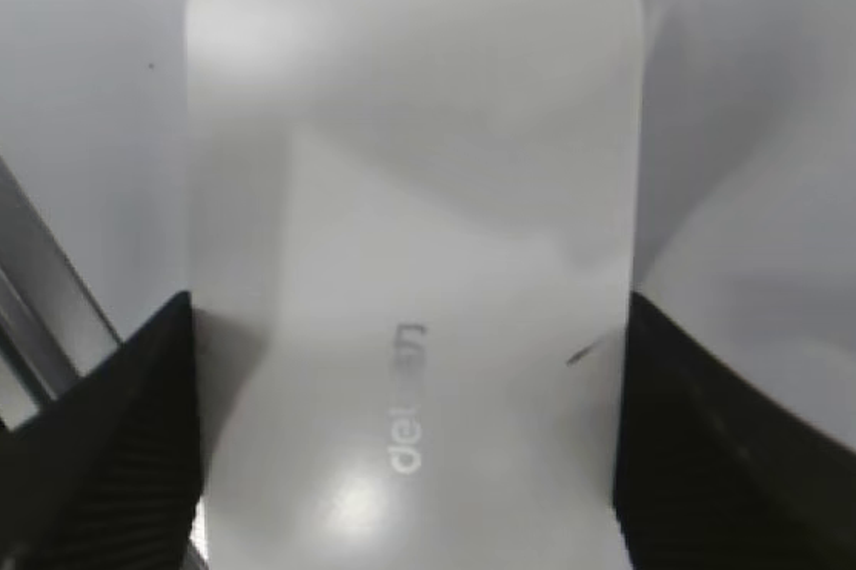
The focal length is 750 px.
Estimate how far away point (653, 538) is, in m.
0.094
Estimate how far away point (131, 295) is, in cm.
15.7
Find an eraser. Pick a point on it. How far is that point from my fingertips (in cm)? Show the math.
Where the fingertips would meet: pixel (405, 337), depth ≈ 12.1 cm
Eraser: pixel (409, 115), depth ≈ 9.7 cm
Forward = object depth − fingertip depth = 9.7 − 12.1 = -2.4 cm
Right of the fingertips ≈ 0.1 cm
Down from the fingertips ≈ -3.4 cm
Total distance = √(forward² + right² + down²) = √((-2.4)² + 0.1² + (-3.4)²) = 4.2 cm
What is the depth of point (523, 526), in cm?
11.0
